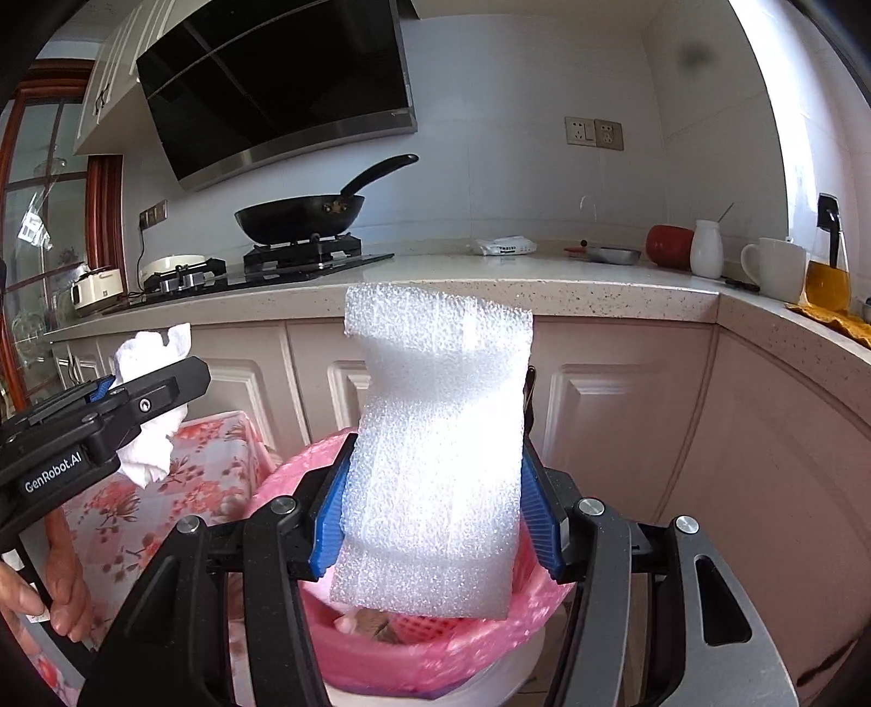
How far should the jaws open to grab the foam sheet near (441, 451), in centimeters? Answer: about 4.9 cm
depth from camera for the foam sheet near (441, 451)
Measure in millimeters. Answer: about 92 mm
